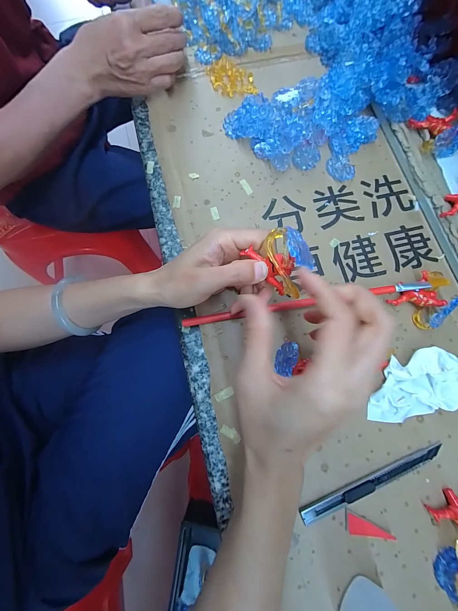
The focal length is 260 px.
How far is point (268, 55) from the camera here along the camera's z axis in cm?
34.8

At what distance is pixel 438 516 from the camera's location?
0.213 metres

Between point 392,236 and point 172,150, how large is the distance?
0.276m

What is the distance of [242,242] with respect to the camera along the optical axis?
20.9cm

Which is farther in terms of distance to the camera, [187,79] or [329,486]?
[187,79]

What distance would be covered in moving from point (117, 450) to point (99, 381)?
8.1 centimetres

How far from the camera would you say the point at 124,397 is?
28.8 centimetres

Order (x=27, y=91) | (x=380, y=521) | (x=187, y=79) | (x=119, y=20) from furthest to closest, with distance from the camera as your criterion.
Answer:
(x=187, y=79), (x=27, y=91), (x=119, y=20), (x=380, y=521)

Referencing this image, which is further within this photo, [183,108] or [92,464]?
[183,108]

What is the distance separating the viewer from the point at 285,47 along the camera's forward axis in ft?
1.164

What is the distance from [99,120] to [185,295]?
550mm

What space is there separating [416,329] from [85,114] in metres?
0.652

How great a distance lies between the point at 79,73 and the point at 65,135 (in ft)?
0.672

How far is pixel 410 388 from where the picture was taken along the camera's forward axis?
0.777 feet

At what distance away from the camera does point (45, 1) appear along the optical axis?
1.551 ft

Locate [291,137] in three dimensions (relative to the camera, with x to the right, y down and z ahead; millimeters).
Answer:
(73, -195, 298)

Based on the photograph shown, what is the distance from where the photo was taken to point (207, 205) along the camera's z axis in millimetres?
294

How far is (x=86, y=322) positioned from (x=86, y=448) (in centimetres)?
13.8

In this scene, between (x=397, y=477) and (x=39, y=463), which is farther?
(x=39, y=463)

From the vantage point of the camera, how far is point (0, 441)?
0.297 m

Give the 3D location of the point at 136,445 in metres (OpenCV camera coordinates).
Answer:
(-0.108, 0.164, 0.301)

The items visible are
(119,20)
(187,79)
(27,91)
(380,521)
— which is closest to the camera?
(380,521)

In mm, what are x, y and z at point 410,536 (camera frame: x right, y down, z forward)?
(153, 194, 216)
